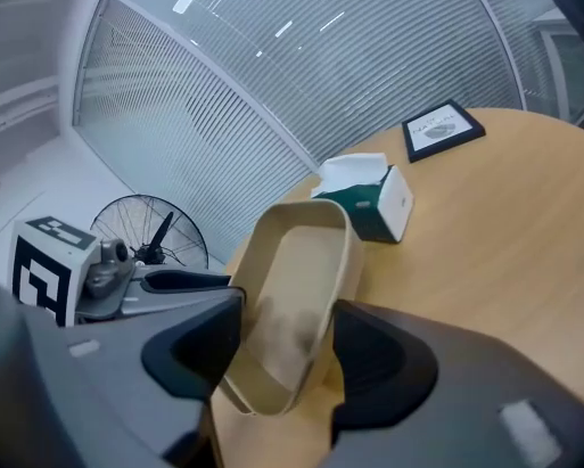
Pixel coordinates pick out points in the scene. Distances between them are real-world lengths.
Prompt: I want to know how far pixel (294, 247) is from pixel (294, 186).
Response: 690 millimeters

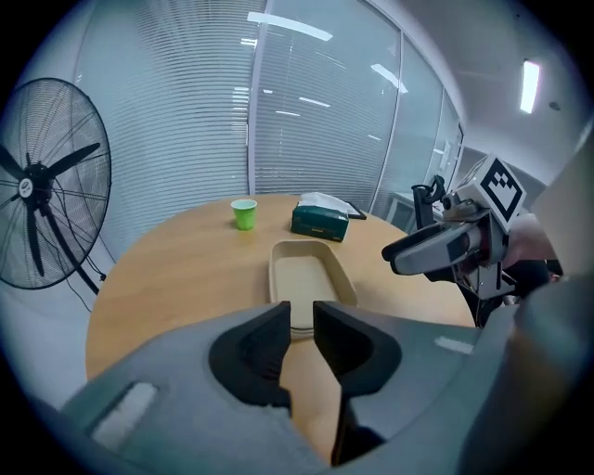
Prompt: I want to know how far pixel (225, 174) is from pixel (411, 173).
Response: 1840 millimeters

